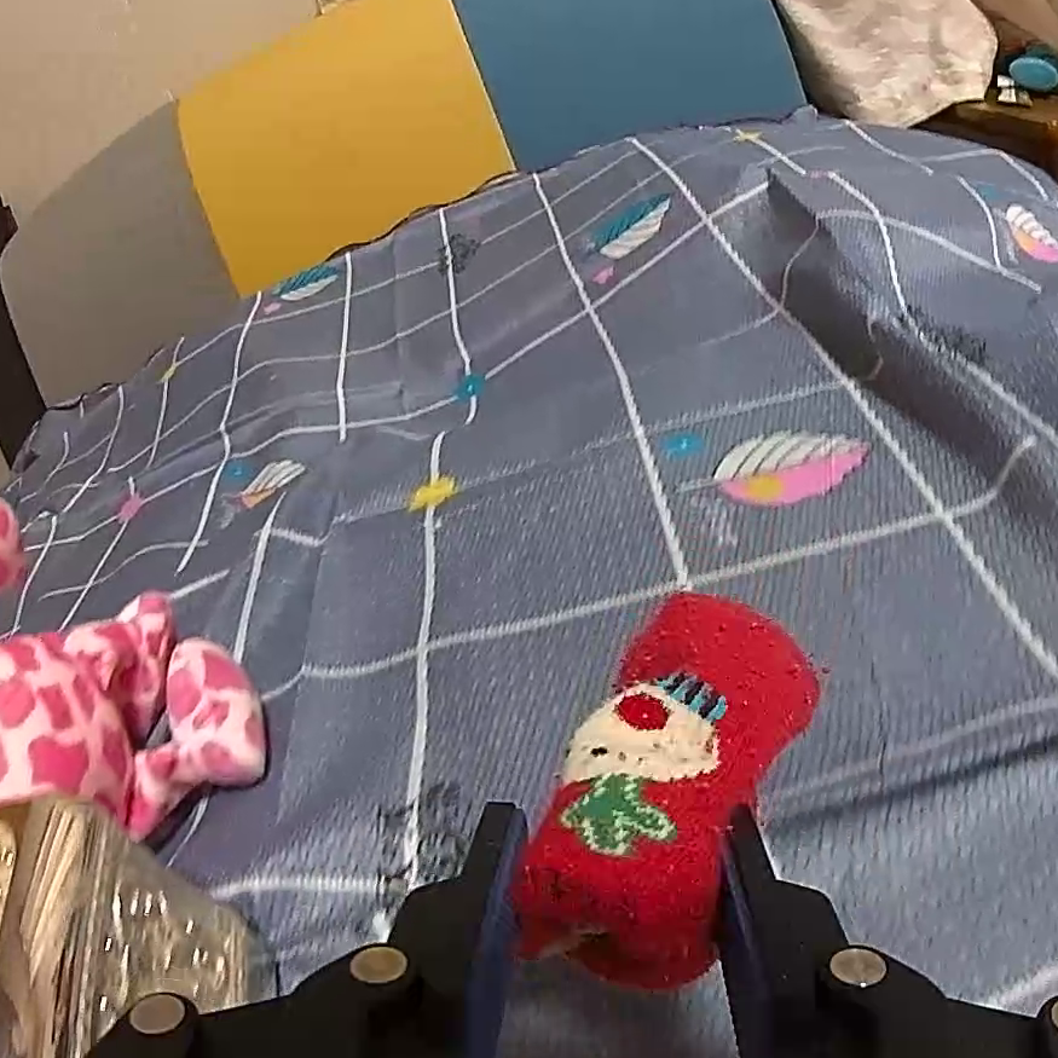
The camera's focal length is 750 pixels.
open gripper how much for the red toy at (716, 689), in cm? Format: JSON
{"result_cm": 2.8}

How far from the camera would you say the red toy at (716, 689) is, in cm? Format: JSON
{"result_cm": 12.9}

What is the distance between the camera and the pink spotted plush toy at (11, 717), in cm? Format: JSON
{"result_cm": 17.9}

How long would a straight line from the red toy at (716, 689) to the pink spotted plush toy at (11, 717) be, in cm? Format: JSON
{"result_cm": 21.6}

